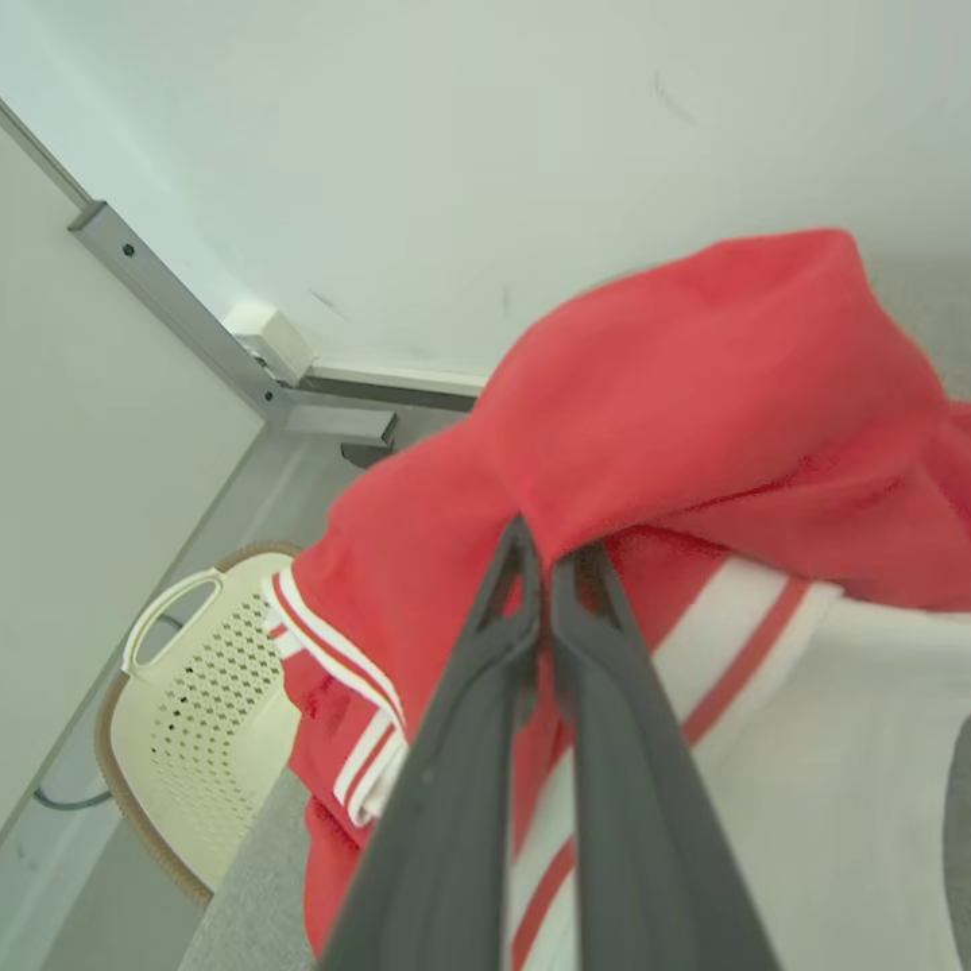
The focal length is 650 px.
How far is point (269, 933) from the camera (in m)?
0.219
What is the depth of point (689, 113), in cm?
41.1
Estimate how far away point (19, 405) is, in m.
0.592
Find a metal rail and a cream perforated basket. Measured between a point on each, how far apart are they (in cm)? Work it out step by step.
Metal rail: at (174, 305), depth ≈ 69.5 cm
Cream perforated basket: at (207, 716), depth ≈ 66.5 cm
Difference in the image plane ≈ 44.0 cm
Depth difference = 69.5 - 66.5 = 3.0 cm
Distance = √(difference in the image plane² + depth difference²) = √(44.0² + 3.0²) = 44.1 cm
